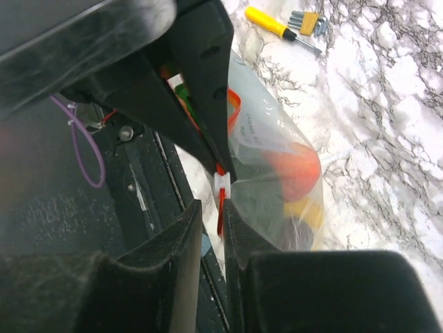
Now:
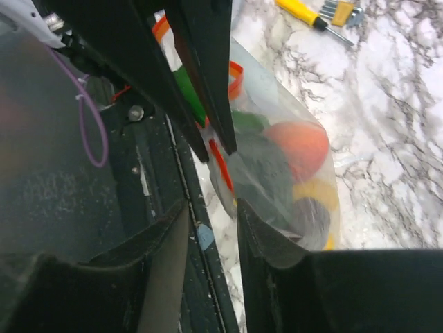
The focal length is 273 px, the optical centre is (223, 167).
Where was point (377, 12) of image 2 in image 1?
[341, 19]
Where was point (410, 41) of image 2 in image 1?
[372, 45]
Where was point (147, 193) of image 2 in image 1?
[145, 208]
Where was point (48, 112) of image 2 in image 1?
[43, 139]
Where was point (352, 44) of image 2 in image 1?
[321, 51]
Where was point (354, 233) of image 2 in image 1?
[339, 227]
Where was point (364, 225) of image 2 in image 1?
[347, 219]
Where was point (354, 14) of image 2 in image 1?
[319, 23]
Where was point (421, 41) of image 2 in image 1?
[382, 44]
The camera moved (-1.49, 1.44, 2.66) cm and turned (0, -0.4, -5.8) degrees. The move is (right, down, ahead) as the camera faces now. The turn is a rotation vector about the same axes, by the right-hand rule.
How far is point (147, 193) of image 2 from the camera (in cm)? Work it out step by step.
Match in image 1: (145, 208)
Lens distortion: small
Without the rotation = (145, 208) rotated by (0, 0.4, 5.8) degrees = (143, 200)
Shift in y = 200 − 193 = 7 px, too small to triangulate
Estimated depth ≈ 45.8 cm
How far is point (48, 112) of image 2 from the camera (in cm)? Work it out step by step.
Match in image 1: (43, 139)
Lens distortion: small
Without the rotation = (43, 139) rotated by (0, 0.4, 5.8) degrees = (49, 121)
Shift in y = 121 − 112 = 9 px, too small to triangulate
Estimated depth ≈ 55.3 cm
